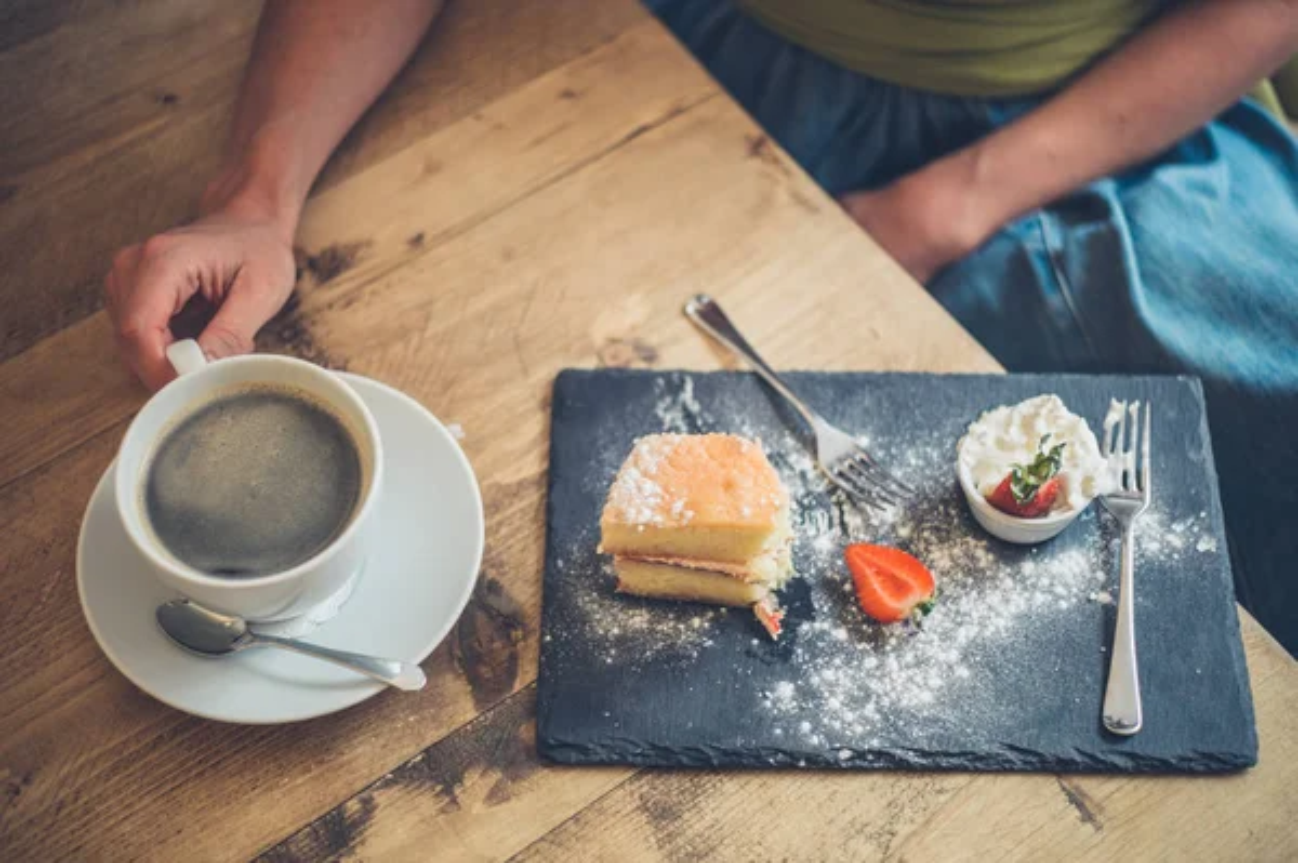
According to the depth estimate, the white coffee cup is 67 cm from the camera.
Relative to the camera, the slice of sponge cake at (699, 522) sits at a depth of 72 cm.
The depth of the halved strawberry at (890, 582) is 73 cm.
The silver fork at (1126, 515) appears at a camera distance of 75 cm.
